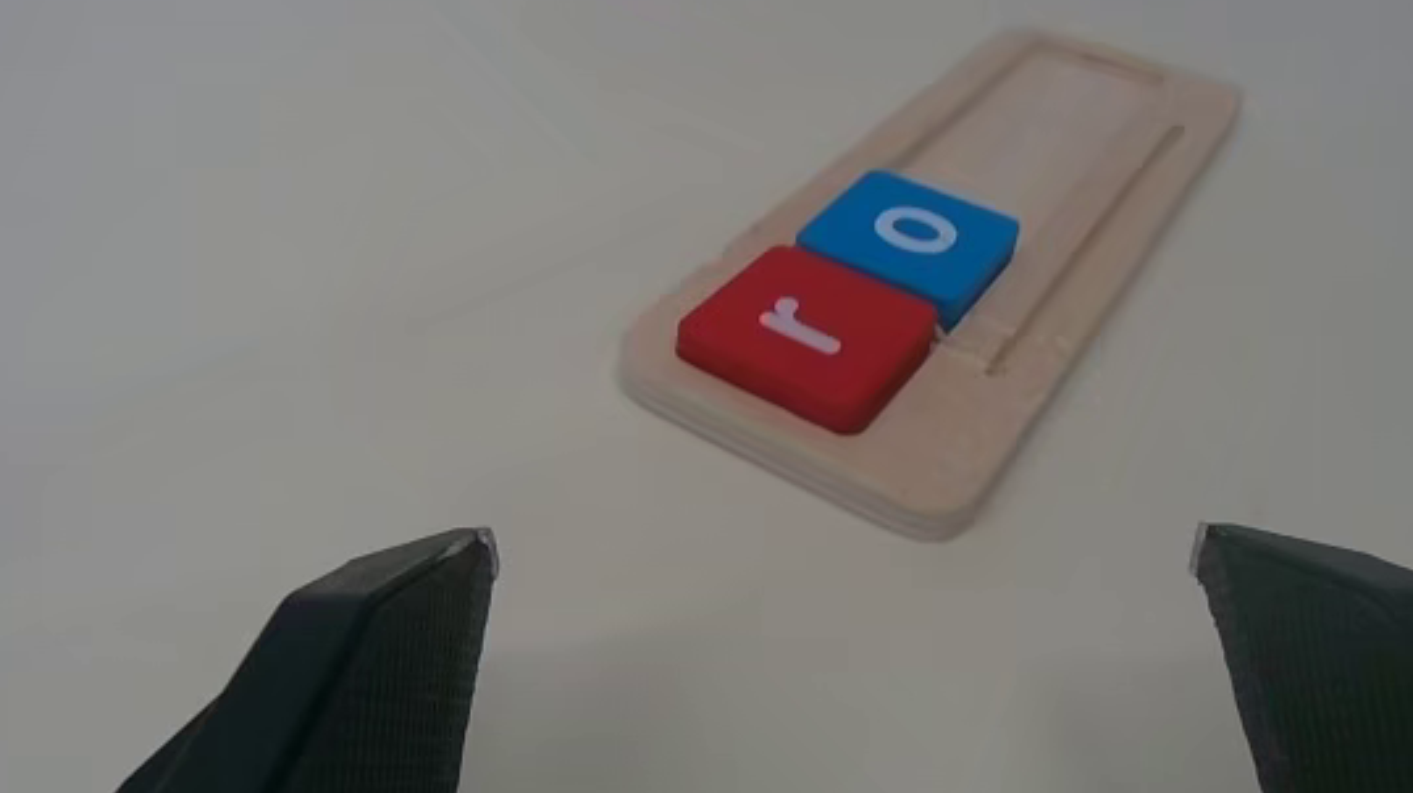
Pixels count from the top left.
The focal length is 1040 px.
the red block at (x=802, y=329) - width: 3 cm
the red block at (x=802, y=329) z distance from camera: 16 cm
